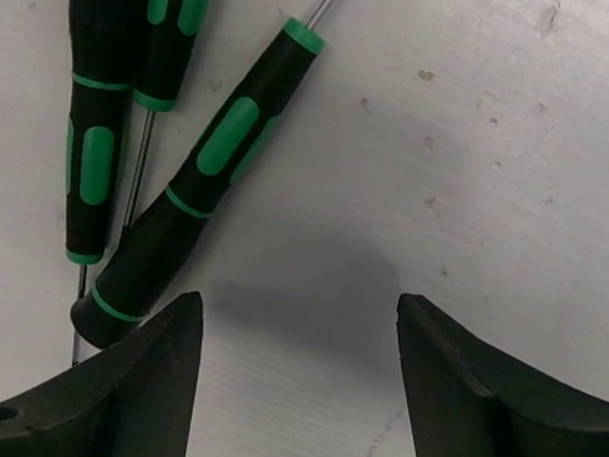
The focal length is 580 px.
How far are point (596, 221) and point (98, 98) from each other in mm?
123

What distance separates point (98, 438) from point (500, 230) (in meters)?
0.107

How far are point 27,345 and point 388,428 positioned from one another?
11.0cm

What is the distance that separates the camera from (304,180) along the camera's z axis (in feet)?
0.475

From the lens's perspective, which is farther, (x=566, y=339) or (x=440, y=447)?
(x=566, y=339)

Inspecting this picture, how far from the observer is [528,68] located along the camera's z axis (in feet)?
0.428

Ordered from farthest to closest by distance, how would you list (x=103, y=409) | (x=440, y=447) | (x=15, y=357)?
1. (x=15, y=357)
2. (x=440, y=447)
3. (x=103, y=409)

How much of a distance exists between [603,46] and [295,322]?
0.334 feet

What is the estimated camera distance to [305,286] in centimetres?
15.7

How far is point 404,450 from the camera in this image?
0.177 m

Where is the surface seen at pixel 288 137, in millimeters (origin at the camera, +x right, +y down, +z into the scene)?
(-4, -22, 141)

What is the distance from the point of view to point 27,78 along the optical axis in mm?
140

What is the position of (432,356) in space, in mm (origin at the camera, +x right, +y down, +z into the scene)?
(25, 25, 112)

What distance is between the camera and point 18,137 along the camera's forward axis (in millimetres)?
146

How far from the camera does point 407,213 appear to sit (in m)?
0.146

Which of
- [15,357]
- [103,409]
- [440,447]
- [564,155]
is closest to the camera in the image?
[103,409]

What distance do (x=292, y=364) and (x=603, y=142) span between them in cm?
10.0

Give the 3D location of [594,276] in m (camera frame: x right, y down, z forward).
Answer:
(0.075, 0.012, 0.150)

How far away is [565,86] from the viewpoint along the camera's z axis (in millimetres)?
131

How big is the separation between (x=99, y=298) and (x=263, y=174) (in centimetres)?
5.2

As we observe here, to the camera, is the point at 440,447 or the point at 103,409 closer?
the point at 103,409

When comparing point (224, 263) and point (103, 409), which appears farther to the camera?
point (224, 263)

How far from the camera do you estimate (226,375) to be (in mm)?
170
